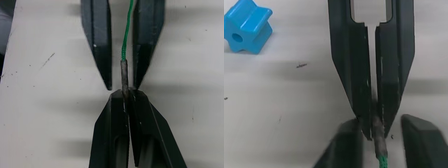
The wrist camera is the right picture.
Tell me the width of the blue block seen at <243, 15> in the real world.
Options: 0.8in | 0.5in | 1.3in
1.3in
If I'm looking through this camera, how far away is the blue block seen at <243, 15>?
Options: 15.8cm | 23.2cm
15.8cm
